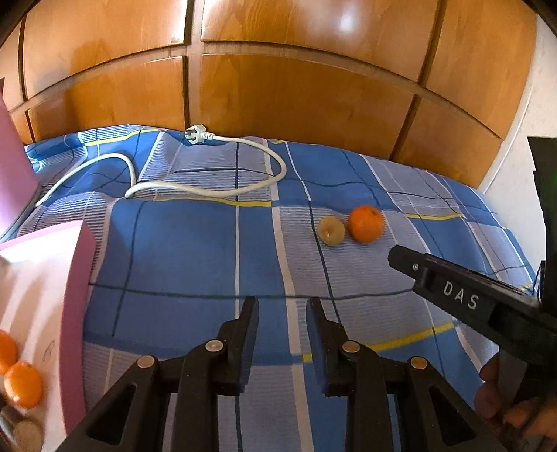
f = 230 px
| Euclidean distance the surface at <299, 137> to the surface at <266, 337> | 32.1cm |
| Euclidean distance the surface at <384, 245> to the surface at <170, 144> | 31.0cm |
| farther from lens, the surface at <384, 245> or the surface at <266, 337> | The surface at <384, 245> |
| farthest of the surface at <170, 144> and the surface at <374, 328> | The surface at <170, 144> |
